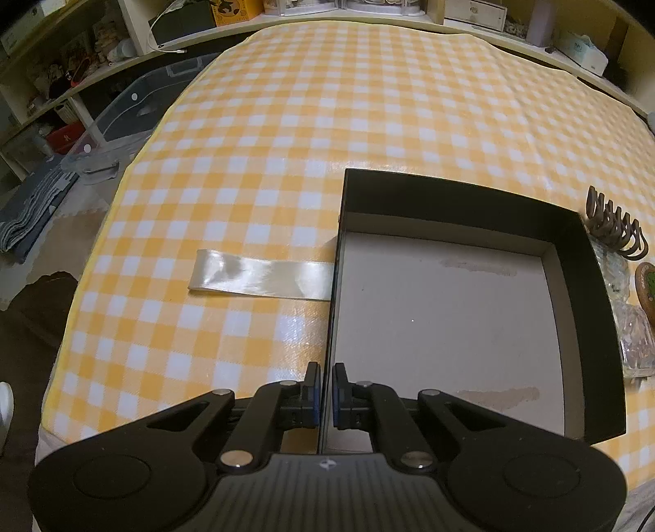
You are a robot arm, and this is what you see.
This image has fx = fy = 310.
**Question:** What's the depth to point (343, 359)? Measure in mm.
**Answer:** Maybe 206 millimetres.

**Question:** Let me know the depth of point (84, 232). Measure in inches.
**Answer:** I'd estimate 22.1 inches.

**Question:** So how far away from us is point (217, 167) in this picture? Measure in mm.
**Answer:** Maybe 276 millimetres.

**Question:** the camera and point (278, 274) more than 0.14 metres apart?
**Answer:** yes

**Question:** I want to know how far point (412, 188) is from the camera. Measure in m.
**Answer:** Approximately 0.199 metres.

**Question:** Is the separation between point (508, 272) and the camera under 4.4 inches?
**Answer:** no

